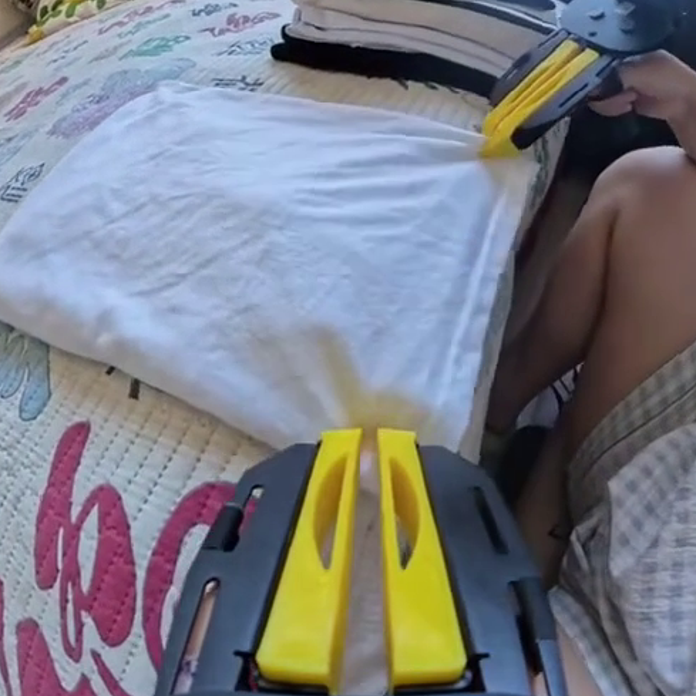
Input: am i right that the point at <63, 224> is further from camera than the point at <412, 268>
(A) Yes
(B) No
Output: (A) Yes
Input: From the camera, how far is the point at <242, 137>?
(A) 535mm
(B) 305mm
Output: (B) 305mm
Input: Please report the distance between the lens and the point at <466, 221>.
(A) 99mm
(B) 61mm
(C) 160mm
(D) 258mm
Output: (D) 258mm
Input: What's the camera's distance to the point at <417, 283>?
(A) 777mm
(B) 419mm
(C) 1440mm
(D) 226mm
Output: (D) 226mm
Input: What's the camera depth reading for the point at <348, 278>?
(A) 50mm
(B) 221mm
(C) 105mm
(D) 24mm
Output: (B) 221mm
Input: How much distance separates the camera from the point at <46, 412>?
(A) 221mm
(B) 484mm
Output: (A) 221mm
